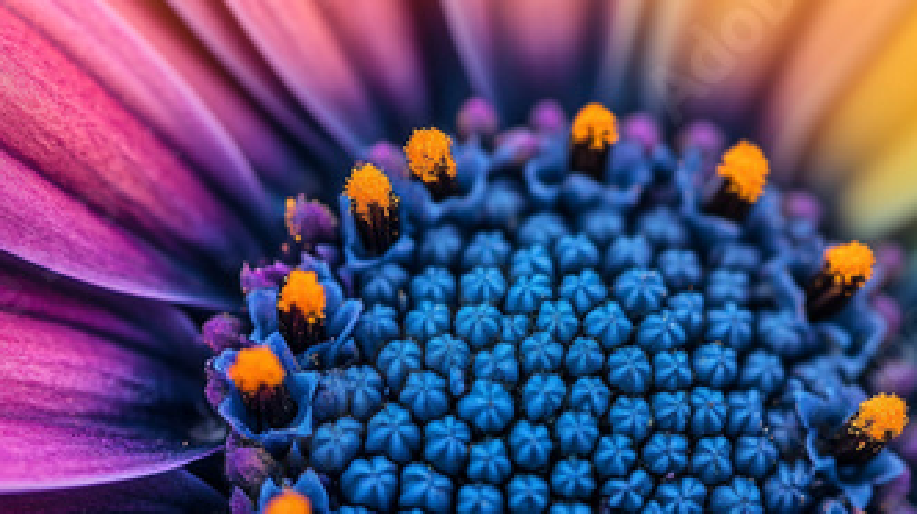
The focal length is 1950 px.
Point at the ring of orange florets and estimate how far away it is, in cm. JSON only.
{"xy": [562, 421], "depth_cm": 3.8}
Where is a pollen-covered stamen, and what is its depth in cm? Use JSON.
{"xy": [374, 208], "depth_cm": 4.0}
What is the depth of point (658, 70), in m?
0.043
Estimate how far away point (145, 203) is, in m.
0.039
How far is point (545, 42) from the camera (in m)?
0.043
